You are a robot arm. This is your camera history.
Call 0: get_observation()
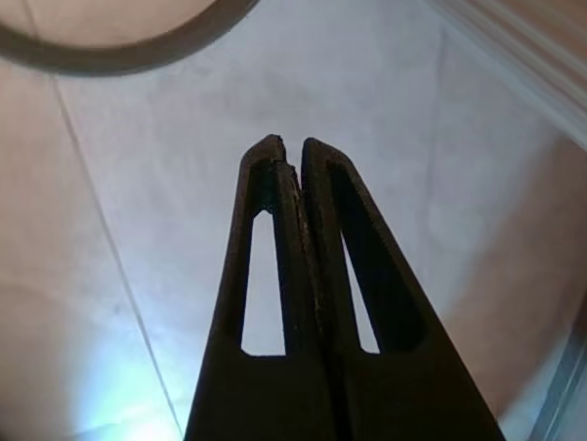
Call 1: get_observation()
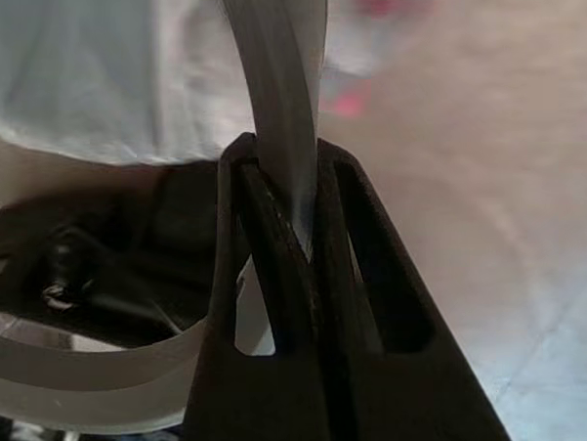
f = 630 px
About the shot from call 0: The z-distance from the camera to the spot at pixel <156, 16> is 41.0 cm.
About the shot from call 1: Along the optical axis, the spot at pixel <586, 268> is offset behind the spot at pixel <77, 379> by 47.2 cm.
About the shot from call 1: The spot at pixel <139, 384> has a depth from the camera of 18.2 cm.
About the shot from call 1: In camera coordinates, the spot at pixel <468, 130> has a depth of 56.3 cm.
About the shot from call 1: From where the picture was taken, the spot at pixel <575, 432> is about 89.5 cm away.
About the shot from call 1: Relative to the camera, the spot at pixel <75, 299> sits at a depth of 46.2 cm.
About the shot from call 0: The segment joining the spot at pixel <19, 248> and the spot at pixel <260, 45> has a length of 25.5 cm.
